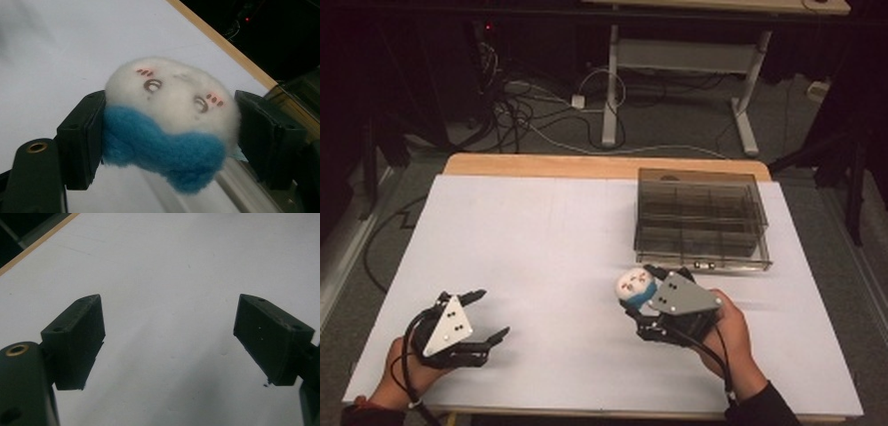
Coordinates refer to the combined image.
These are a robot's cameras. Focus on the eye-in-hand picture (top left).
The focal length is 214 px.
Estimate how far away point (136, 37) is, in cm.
37.2
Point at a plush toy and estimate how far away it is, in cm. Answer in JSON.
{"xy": [170, 118], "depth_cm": 7.0}
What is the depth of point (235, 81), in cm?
38.5
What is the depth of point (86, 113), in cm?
7.3
